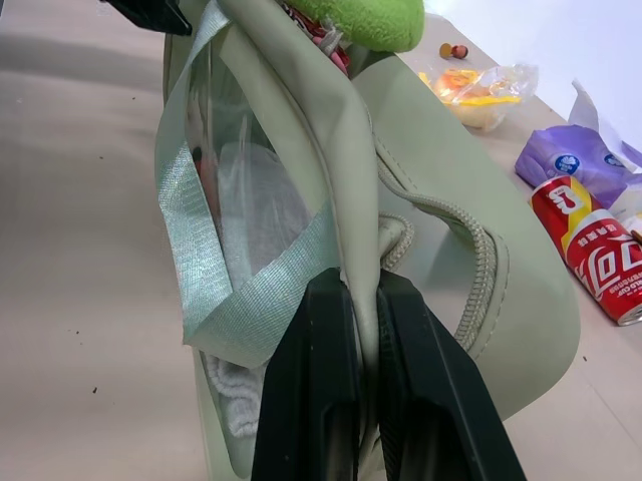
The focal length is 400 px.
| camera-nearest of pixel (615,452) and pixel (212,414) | pixel (212,414) |
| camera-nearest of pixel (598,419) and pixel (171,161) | pixel (171,161) |
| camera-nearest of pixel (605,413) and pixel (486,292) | pixel (486,292) |
